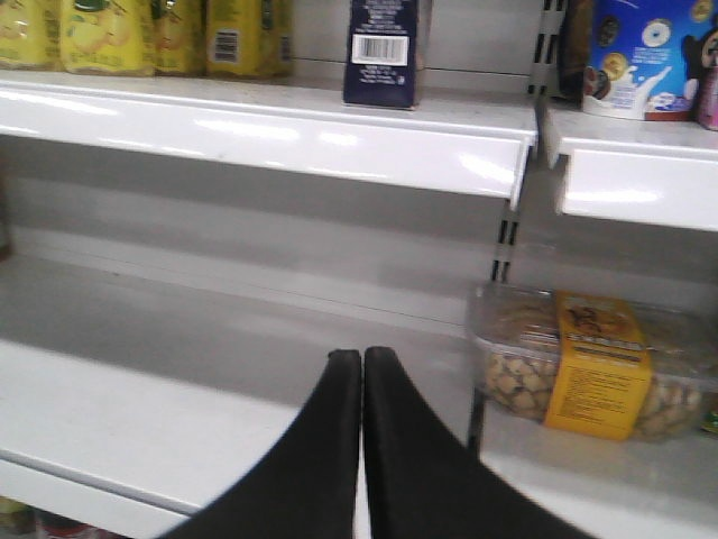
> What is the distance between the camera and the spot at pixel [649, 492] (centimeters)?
roughly 46.6cm
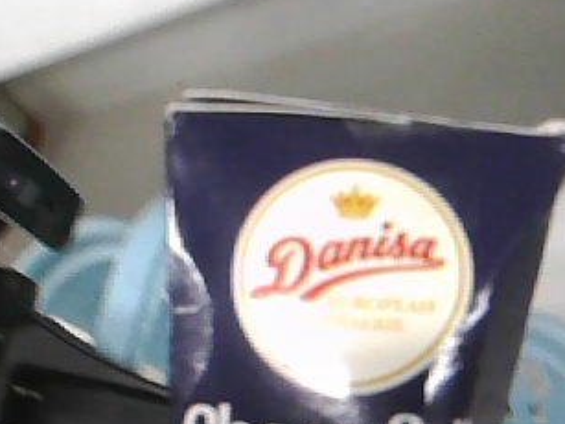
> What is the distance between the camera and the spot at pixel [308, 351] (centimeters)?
roughly 8.1cm
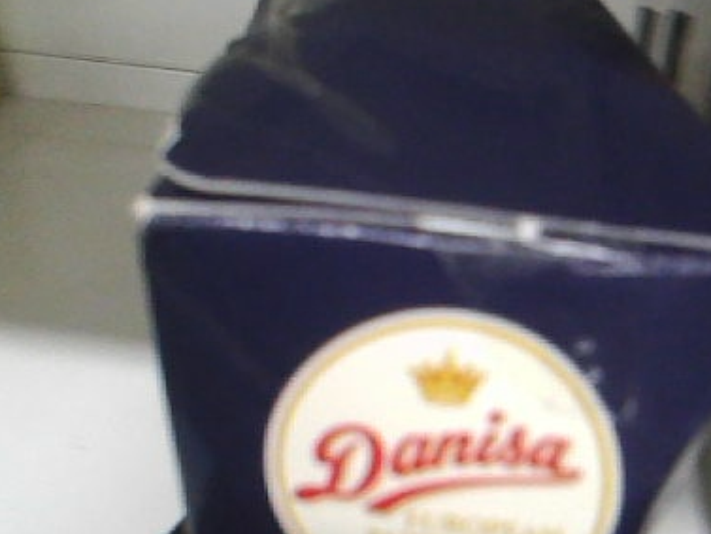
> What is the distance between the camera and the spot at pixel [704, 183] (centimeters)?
roughly 6.3cm
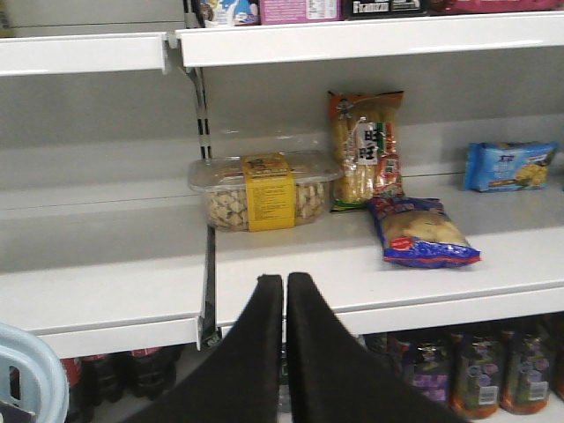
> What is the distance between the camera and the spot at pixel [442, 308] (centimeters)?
roughly 50.7cm
